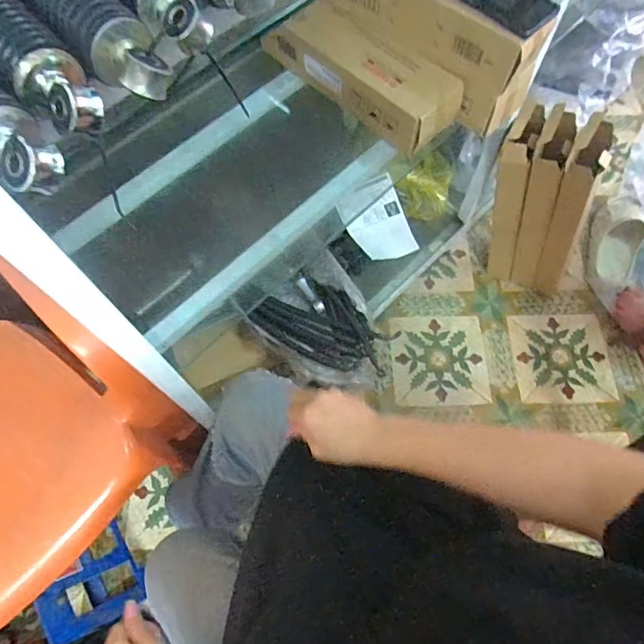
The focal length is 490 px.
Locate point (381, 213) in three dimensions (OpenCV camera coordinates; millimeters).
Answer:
(138, -248, 1116)

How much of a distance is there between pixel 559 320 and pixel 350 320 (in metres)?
0.539

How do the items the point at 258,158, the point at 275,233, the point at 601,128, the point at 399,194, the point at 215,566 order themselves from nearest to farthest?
the point at 215,566, the point at 275,233, the point at 601,128, the point at 258,158, the point at 399,194

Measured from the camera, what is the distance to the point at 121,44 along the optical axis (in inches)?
11.81

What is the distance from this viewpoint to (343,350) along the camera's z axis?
0.957m

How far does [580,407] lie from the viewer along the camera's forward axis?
1.069m

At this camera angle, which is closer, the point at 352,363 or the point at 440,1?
the point at 440,1

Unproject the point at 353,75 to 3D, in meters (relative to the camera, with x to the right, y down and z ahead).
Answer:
(0.047, -0.369, 0.727)

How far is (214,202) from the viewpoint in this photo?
101.9 centimetres

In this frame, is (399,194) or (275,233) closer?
(275,233)

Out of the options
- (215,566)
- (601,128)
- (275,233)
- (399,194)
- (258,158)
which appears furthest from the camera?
(399,194)

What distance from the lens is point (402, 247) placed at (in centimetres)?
110.3

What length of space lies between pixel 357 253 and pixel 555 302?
1.647 feet

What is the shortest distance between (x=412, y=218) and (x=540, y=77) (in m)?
0.411

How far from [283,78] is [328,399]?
0.558 m

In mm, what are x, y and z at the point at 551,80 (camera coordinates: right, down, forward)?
(505, -531, 1067)

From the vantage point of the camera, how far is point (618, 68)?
3.845ft

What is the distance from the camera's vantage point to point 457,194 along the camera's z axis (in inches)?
45.41

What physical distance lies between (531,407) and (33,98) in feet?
3.475

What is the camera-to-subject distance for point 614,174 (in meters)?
1.333

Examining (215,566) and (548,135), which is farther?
(548,135)

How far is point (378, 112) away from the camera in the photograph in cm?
72.5

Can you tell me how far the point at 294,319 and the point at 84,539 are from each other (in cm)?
51.2
